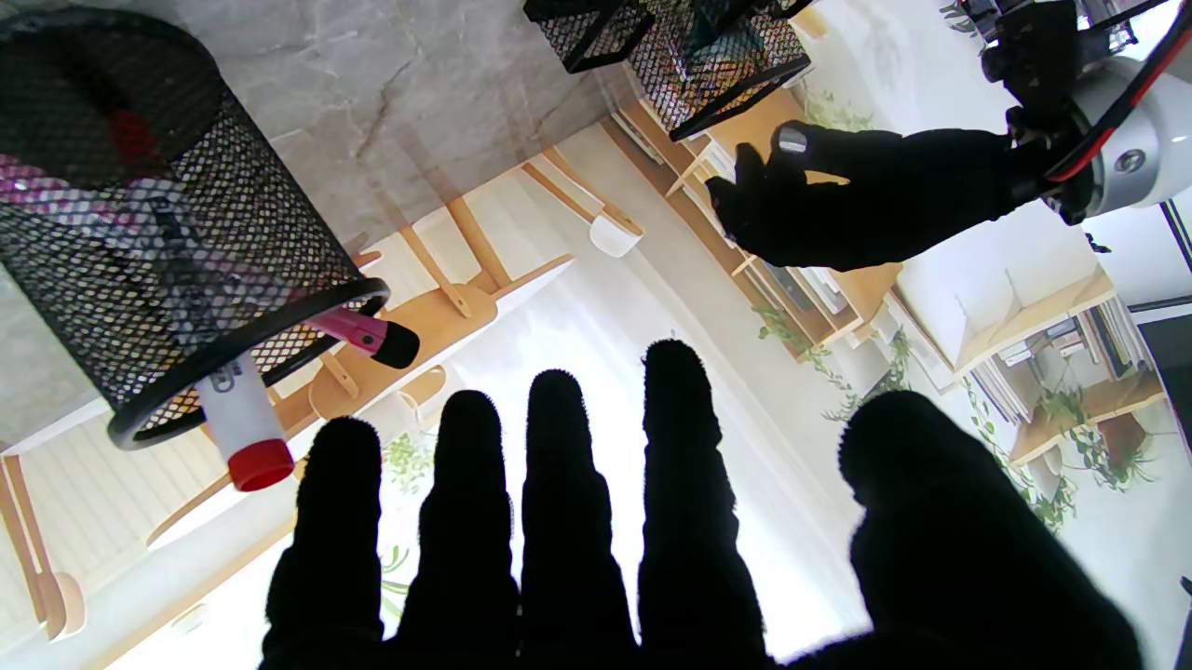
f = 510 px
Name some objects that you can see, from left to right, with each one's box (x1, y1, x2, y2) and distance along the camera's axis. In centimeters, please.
- black mesh pen holder: [0, 8, 388, 449]; 14.0 cm
- white marker with red cap: [196, 352, 294, 491]; 12.2 cm
- wooden bookshelf: [604, 89, 902, 345]; 56.1 cm
- black mesh pen holder: [629, 0, 811, 141]; 27.8 cm
- wooden bookshelf: [954, 265, 1117, 381]; 76.5 cm
- wooden bookshelf: [1009, 371, 1167, 466]; 78.1 cm

